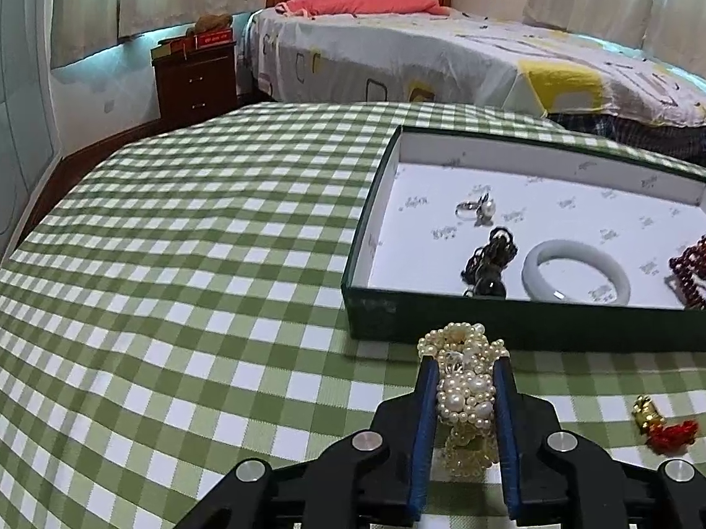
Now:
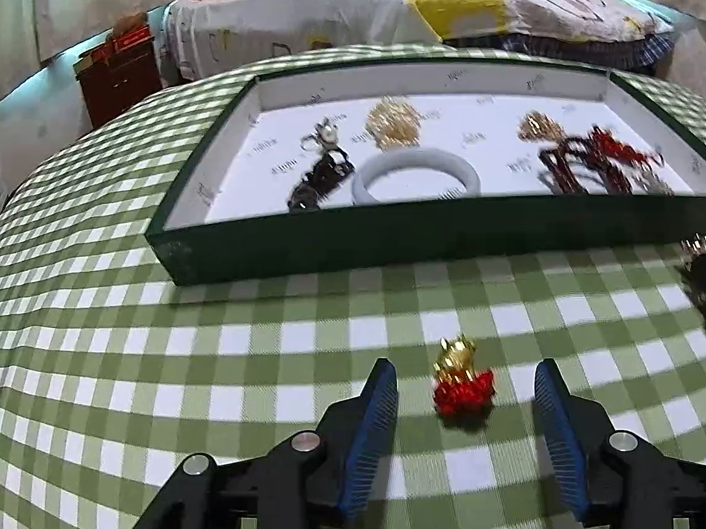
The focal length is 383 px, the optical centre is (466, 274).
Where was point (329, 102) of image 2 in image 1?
[469, 168]
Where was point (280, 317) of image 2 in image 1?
hidden
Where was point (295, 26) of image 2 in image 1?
[397, 68]
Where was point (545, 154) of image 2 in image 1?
[674, 264]
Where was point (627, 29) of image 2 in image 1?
[697, 114]
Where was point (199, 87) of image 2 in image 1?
[314, 114]
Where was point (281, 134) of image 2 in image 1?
[430, 194]
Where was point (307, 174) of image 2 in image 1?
[481, 250]
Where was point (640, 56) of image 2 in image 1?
[705, 141]
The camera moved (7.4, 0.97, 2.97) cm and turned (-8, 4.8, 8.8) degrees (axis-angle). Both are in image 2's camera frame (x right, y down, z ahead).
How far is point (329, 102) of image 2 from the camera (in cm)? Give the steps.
In image 1: (469, 168)
Lens distortion: too large to triangulate
Estimated depth: about 28.9 cm
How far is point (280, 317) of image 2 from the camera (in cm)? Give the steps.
In image 1: hidden, so can't triangulate
Estimated depth: about 14.5 cm
